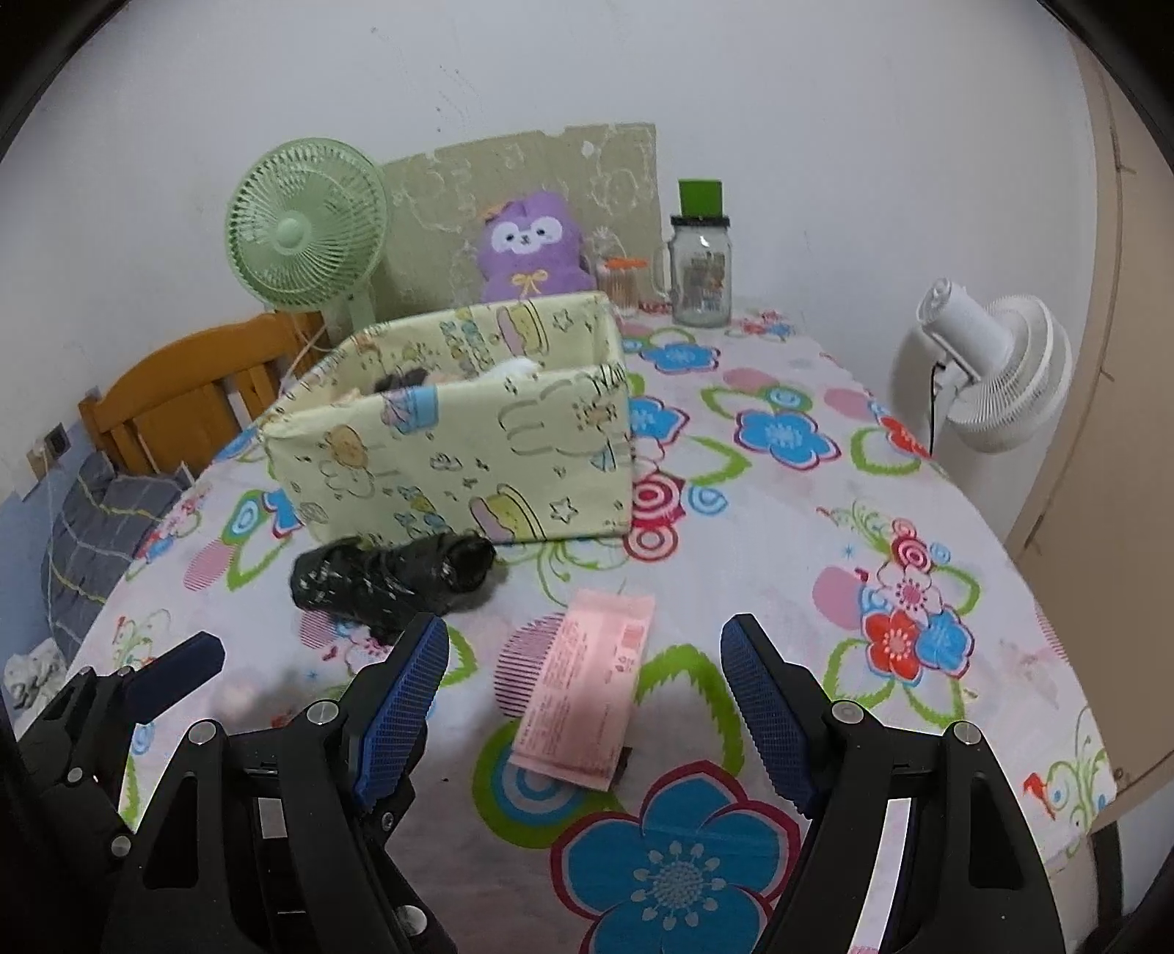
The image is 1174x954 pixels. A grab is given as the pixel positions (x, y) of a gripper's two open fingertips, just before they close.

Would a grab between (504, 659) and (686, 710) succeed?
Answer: Yes

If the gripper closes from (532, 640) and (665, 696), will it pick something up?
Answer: Yes

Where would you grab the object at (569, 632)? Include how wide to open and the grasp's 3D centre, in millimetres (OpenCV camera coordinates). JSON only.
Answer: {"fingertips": [[522, 664], [665, 691]], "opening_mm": 62, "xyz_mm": [3, 73, 179]}

